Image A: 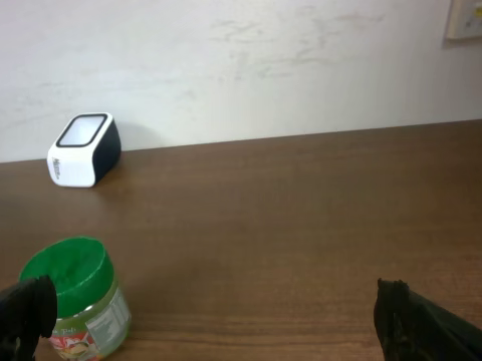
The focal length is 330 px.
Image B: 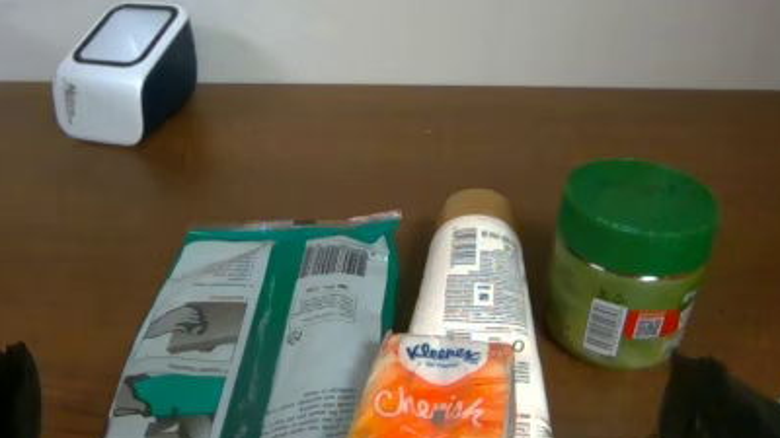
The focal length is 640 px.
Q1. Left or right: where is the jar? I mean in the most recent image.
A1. Right.

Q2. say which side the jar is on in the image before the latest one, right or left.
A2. Left.

